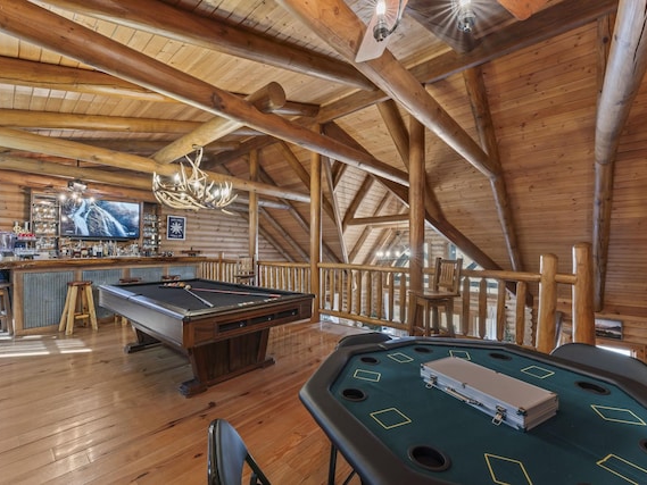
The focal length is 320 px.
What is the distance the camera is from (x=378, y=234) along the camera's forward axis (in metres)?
9.77

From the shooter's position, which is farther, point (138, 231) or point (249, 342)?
point (138, 231)

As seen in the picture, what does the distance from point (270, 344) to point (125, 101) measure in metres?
3.53

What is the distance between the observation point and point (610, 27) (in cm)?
303

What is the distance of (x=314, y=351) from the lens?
375 centimetres

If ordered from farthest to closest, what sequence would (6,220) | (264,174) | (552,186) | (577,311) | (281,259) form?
(281,259) → (264,174) → (6,220) → (552,186) → (577,311)

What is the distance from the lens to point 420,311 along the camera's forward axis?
13.7 feet

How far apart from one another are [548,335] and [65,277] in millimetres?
6033

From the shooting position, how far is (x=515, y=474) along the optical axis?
2.47 feet

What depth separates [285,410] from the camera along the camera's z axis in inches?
95.2

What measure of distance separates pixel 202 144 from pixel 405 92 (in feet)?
8.70

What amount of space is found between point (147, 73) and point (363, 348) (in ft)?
8.08

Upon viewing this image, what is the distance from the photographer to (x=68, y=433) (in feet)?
6.74

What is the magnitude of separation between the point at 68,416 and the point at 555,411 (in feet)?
9.66

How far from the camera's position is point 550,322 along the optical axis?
2752 millimetres

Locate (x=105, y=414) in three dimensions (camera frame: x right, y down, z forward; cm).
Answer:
(-160, 126, 229)

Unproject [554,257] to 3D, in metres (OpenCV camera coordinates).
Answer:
(2.07, 0.13, 2.87)

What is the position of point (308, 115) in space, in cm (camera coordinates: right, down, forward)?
(-25, -216, 537)

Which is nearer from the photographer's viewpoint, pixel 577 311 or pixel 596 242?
pixel 577 311

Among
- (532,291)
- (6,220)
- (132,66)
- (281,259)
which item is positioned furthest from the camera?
(281,259)

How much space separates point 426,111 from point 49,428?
394 cm

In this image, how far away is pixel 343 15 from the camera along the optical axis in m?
1.85

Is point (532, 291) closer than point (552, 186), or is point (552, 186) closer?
point (552, 186)
